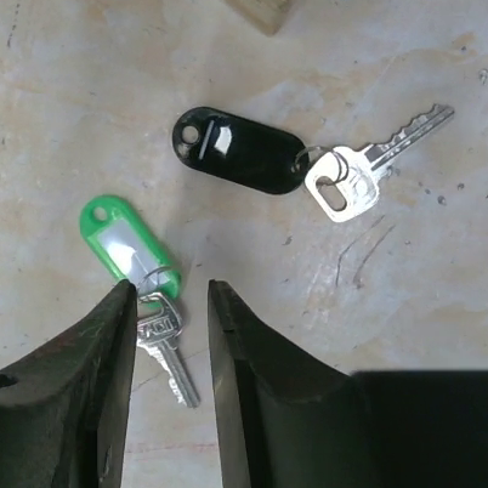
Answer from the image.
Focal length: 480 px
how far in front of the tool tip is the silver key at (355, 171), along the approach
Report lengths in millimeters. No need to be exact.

39

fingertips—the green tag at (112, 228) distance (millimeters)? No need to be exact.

43

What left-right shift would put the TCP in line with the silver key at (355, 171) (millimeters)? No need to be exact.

62 right

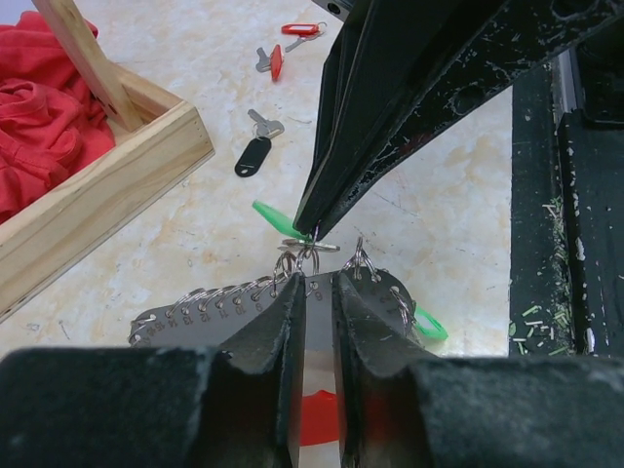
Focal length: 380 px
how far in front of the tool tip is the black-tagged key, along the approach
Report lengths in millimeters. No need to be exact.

191

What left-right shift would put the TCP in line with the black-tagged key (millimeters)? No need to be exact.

58 left

